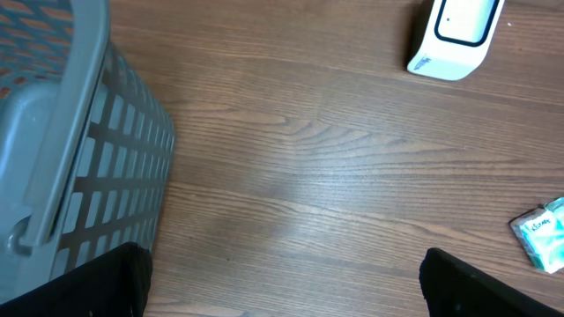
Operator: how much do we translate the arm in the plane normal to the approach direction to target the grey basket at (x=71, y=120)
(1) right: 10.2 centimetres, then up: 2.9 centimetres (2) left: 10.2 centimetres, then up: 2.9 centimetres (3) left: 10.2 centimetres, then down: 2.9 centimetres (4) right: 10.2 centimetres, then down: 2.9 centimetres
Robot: (2)
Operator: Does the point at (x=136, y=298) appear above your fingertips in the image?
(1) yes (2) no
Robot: (2)
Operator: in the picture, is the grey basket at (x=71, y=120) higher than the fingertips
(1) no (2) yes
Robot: (2)
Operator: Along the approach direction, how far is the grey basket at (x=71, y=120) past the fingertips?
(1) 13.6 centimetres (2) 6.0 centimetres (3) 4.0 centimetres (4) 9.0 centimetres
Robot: (2)
